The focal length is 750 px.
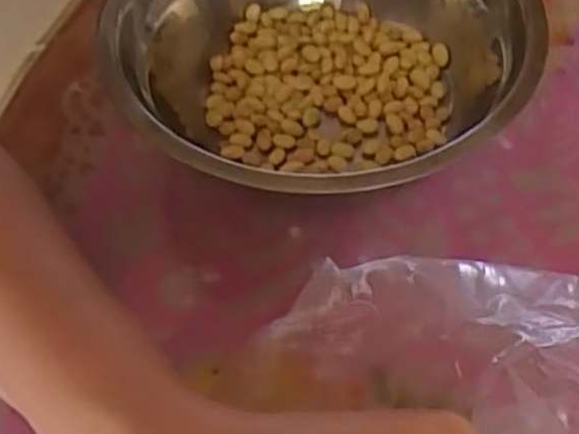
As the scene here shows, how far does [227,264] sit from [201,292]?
0.01 m

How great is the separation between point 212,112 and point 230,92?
14mm

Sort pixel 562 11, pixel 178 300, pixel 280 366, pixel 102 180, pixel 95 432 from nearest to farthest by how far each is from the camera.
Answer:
pixel 95 432 < pixel 280 366 < pixel 178 300 < pixel 102 180 < pixel 562 11

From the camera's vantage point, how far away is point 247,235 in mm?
307

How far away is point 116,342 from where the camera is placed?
21.3cm

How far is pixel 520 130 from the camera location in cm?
32.5

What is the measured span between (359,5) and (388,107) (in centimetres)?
6.1

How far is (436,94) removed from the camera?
0.33 meters

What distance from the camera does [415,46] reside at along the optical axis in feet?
1.14

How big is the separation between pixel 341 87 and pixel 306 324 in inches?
6.06

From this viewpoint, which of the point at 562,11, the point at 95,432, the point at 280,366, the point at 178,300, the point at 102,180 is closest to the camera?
the point at 95,432

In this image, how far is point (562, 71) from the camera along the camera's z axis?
1.139 feet

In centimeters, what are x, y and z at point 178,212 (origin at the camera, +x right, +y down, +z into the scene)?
(-4.5, -0.2, 32.1)

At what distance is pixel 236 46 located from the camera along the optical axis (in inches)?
14.01

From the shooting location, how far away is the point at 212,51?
13.86 inches

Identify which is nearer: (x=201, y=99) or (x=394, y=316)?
(x=394, y=316)

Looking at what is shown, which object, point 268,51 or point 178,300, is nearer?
point 178,300

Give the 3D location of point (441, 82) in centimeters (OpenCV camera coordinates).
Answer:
(6.9, -6.1, 33.9)

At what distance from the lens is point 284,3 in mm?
361

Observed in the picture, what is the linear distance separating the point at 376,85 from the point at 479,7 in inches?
2.16

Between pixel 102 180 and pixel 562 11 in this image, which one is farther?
pixel 562 11

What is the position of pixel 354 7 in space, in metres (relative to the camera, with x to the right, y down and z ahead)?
(0.031, -0.098, 0.359)

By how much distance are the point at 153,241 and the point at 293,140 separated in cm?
7.2
